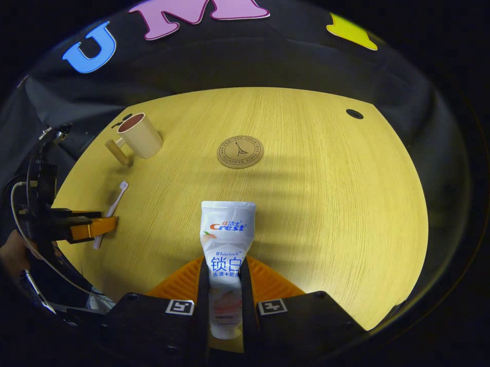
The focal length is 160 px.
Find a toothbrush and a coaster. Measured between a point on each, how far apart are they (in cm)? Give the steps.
Toothbrush: at (123, 184), depth ≈ 32.2 cm
Coaster: at (241, 148), depth ≈ 32.3 cm
Gap in the image plane ≈ 27.4 cm
Depth gap = 32.3 − 32.2 = 0.1 cm
Total distance = √(gap in the image plane² + depth gap²) = √(27.4² + 0.1²) = 27.4 cm
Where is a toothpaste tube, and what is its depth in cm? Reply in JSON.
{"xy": [225, 254], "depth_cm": 12.5}
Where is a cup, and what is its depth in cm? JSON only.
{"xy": [137, 131], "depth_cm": 29.4}
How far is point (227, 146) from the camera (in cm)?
33.6
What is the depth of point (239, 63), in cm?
36.5
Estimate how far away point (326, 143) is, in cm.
28.5
